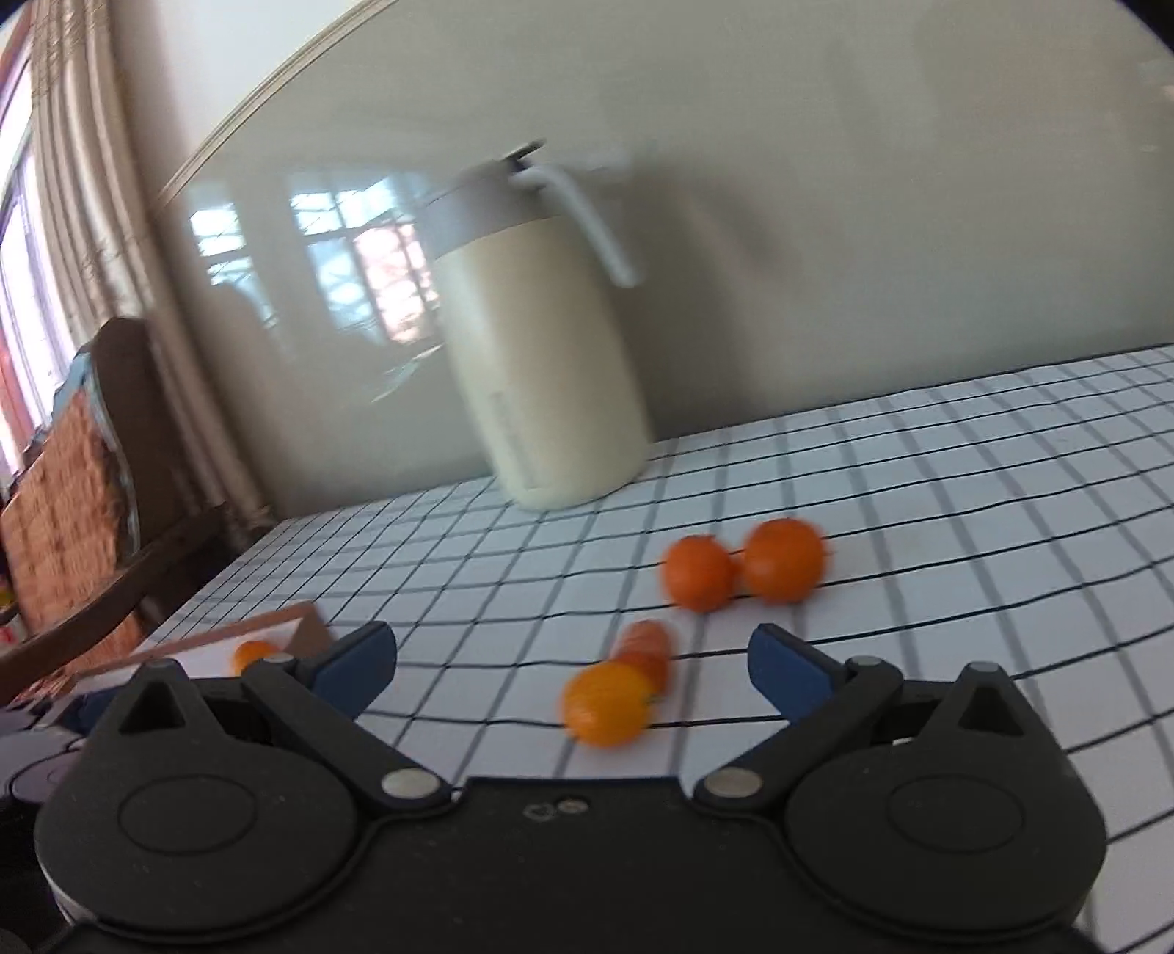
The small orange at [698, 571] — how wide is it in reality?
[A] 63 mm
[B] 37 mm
[B] 37 mm
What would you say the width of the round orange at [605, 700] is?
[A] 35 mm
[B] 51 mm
[A] 35 mm
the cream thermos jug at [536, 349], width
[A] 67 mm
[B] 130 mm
[B] 130 mm
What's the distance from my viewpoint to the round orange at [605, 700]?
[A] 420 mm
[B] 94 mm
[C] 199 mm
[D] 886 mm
[C] 199 mm
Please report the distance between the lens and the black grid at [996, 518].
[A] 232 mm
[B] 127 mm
[A] 232 mm
